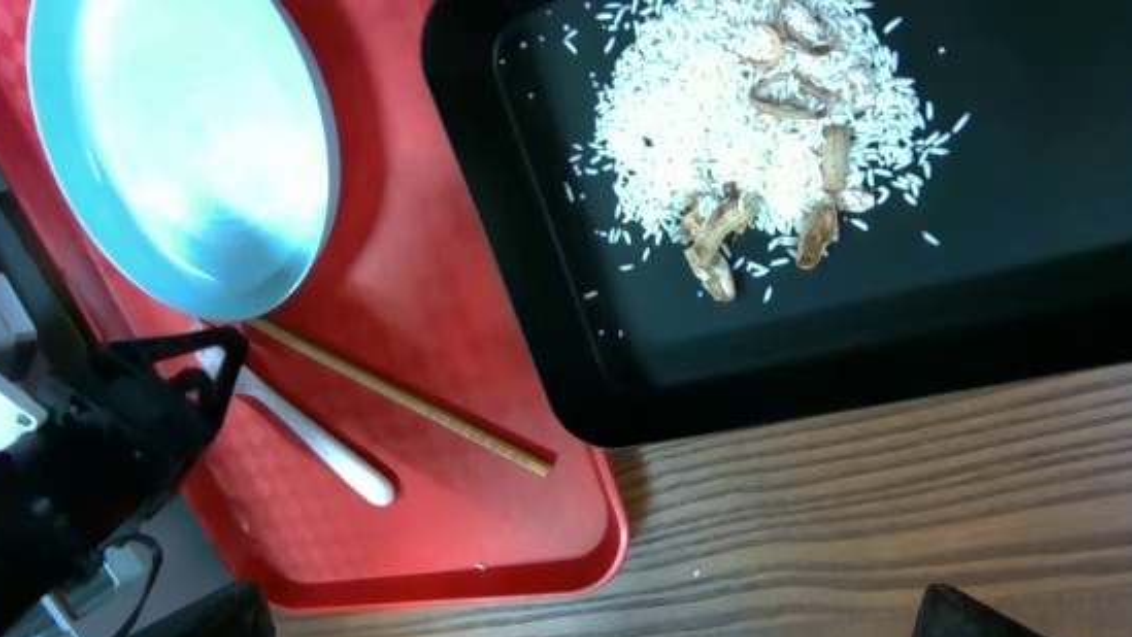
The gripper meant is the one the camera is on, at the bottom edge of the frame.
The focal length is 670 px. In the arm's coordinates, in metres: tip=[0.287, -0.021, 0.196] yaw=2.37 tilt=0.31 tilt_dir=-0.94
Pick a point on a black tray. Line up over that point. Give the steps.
Black tray: pixel (1089, 271)
Going straight down, the gripper lands at: (744, 281)
Gap right in the image ≈ 0.120 m
Gap up in the image ≈ 0.013 m
Image right, in the arm's axes = (cos(yaw), sin(yaw)) = (cos(2.37), sin(2.37)) = (-0.717, 0.697)
Image up, in the arm's axes = (-sin(yaw), cos(yaw)) = (-0.697, -0.717)
Move = gap right × image right + gap up × image up = 0.120 × (-0.717, 0.697) + 0.013 × (-0.697, -0.717) = (-0.095, 0.074) m
New position = tip + move = (0.287, -0.021) + (-0.095, 0.074) = (0.192, 0.053) m
Length of the move = √((-0.095)² + 0.074²) = 0.120 m
Lined up before the move (within 0.02 m)? 0.120 ≥ 0.02, so no
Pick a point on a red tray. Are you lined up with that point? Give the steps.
Red tray: pixel (489, 534)
Going straight down, the gripper lands at: (744, 281)
Gap right in the image ≈ -0.129 m
Gap up in the image ≈ -0.157 m
Image right, in the arm's axes = (cos(yaw), sin(yaw)) = (cos(2.37), sin(2.37)) = (-0.717, 0.697)
Image up, in the arm's axes = (-sin(yaw), cos(yaw)) = (-0.697, -0.717)
Move = gap right × image right + gap up × image up = -0.129 × (-0.717, 0.697) + (-0.157) × (-0.697, -0.717) = (0.202, 0.023) m
New position = tip + move = (0.287, -0.021) + (0.202, 0.023) = (0.489, 0.002) m
Length of the move = √(0.202² + 0.023²) = 0.203 m
Lined up (within 0.02 m)? 0.203 ≥ 0.02, so no
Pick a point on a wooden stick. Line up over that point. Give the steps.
Wooden stick: pixel (302, 347)
Going straight down, the gripper lands at: (744, 281)
Gap right in the image ≈ -0.233 m
Gap up in the image ≈ -0.055 m
Image right, in the arm's axes = (cos(yaw), sin(yaw)) = (cos(2.37), sin(2.37)) = (-0.717, 0.697)
Image up, in the arm's axes = (-sin(yaw), cos(yaw)) = (-0.697, -0.717)
Move = gap right × image right + gap up × image up = -0.233 × (-0.717, 0.697) + (-0.055) × (-0.697, -0.717) = (0.205, -0.123) m
New position = tip + move = (0.287, -0.021) + (0.205, -0.123) = (0.492, -0.144) m
Length of the move = √(0.205² + (-0.123)²) = 0.239 m
Lined up before the move (within 0.02 m)? 0.239 ≥ 0.02, so no
